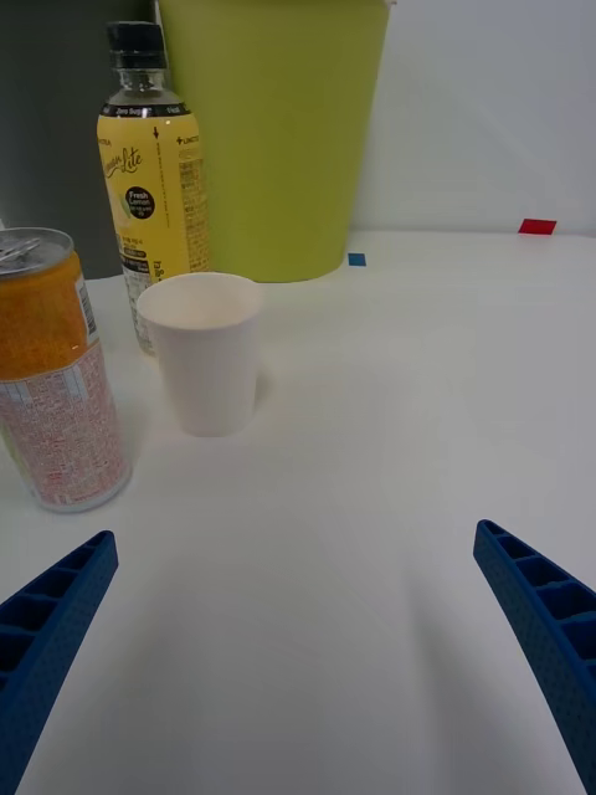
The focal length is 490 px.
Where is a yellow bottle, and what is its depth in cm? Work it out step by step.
Position in the image: (152, 174)
Opposite edges: (107, 192), (203, 174)
Apparent size = √((203 − 107)² + (192 − 174)²) = 98 px
True size ≈ 6.1 cm
Distance = focal length × true size / apparent size = 490 × 6.1 / 98 = 30.5 cm
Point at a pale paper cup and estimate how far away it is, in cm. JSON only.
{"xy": [201, 352], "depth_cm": 25.5}
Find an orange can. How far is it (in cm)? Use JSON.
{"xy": [54, 373], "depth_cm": 20.5}
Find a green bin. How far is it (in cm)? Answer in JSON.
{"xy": [275, 131], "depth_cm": 39.3}
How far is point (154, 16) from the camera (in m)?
0.404
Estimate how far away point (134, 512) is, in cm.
25.7
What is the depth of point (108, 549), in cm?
13.7
